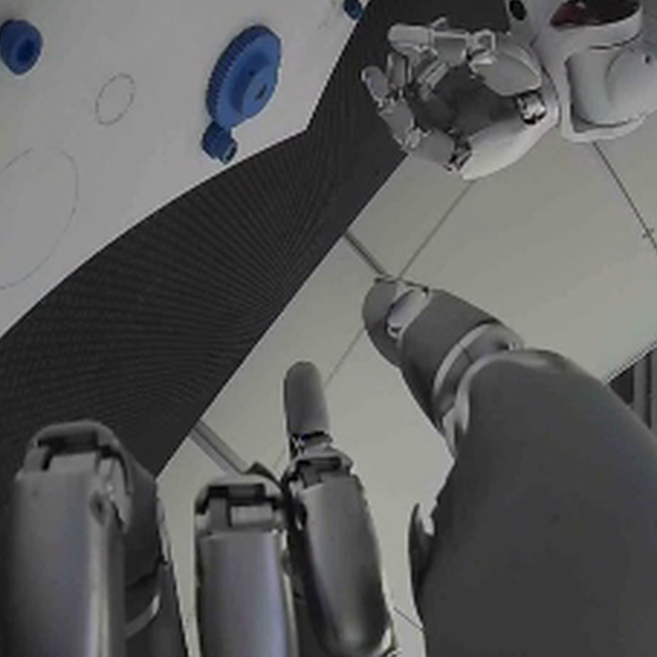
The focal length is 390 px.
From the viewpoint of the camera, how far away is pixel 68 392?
31.8 centimetres

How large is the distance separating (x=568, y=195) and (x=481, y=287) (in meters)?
0.419

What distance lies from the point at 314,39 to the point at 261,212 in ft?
0.702

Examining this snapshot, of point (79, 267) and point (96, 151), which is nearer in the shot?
point (96, 151)

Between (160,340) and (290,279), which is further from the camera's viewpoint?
(290,279)

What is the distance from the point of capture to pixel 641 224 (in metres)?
1.097

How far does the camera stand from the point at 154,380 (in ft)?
1.680

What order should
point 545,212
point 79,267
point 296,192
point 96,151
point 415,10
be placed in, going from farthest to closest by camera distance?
point 545,212
point 296,192
point 415,10
point 79,267
point 96,151

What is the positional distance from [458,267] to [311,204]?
88.9 centimetres

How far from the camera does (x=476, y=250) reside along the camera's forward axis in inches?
53.48

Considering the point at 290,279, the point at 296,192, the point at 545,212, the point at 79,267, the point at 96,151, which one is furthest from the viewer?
the point at 545,212

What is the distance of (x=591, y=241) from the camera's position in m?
1.189

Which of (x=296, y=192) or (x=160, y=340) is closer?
(x=160, y=340)

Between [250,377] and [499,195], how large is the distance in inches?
39.48

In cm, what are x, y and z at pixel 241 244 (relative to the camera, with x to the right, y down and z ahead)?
(-11.3, -8.8, 51.3)

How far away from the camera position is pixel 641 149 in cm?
102.2

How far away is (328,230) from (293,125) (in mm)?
504

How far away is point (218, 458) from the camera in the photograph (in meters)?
1.360

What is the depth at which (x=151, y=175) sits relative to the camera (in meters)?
0.259

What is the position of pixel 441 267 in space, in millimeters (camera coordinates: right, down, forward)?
(404, -186, 1400)

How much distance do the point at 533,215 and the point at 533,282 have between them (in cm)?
19.9

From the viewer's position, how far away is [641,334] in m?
1.207

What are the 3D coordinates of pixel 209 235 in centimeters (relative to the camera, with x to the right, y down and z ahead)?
(-12.6, -8.1, 41.6)
